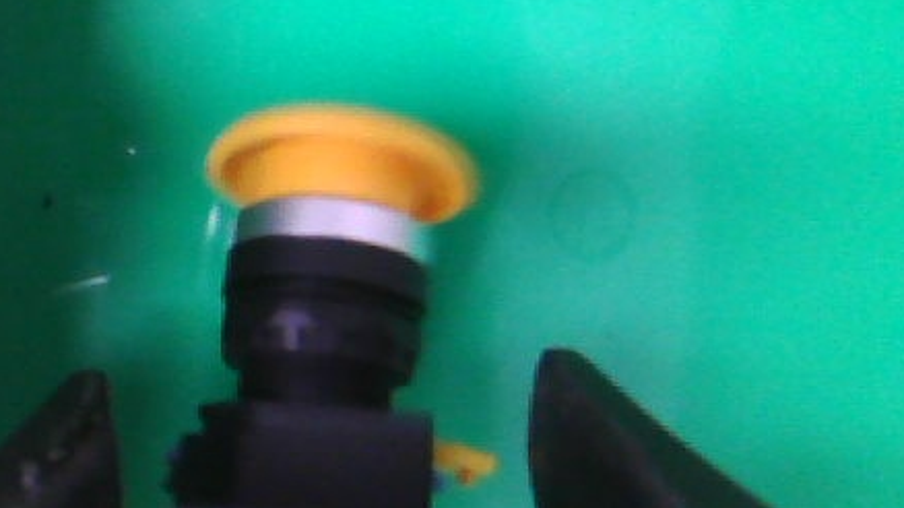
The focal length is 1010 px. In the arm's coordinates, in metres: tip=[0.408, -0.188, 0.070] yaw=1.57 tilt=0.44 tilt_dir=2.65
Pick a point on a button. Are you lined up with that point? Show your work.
Button: at (343, 164)
Where the gripper would land: (341, 443)
Error right in the picture ≈ 0.003 m
Error up in the picture ≈ 0.032 m
Picture right, in the arm's axes = (cos(yaw), sin(yaw)) = (cos(1.57), sin(1.57)) = (0.001, 1.000)
Picture up, in the arm's axes = (-sin(yaw), cos(yaw)) = (-1.000, 0.001)
Move = error right × picture right + error up × picture up = 0.003 × (0.001, 1.000) + 0.032 × (-1.000, 0.001) = (-0.032, 0.003) m
Target = tip + move = (0.408, -0.188) + (-0.032, 0.003) = (0.376, -0.185) m
Distance to move = √((-0.032)² + 0.003²) = 0.032 m
Lined up (within 0.02 m)? 0.032 ≥ 0.02, so no
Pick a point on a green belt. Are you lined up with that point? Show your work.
Green belt: at (694, 1)
Where the gripper would land: (341, 443)
Error right in the picture ≈ 0.080 m
Error up in the picture ≈ 0.062 m
Picture right, in the arm's axes = (cos(yaw), sin(yaw)) = (cos(1.57), sin(1.57)) = (0.001, 1.000)
Picture up, in the arm's axes = (-sin(yaw), cos(yaw)) = (-1.000, 0.001)
Move = error right × picture right + error up × picture up = 0.080 × (0.001, 1.000) + 0.062 × (-1.000, 0.001) = (-0.062, 0.080) m
Target = tip + move = (0.408, -0.188) + (-0.062, 0.080) = (0.346, -0.108) m
Distance to move = √((-0.062)² + 0.080²) = 0.101 m
Lined up (within 0.02 m)? 0.101 ≥ 0.02, so no
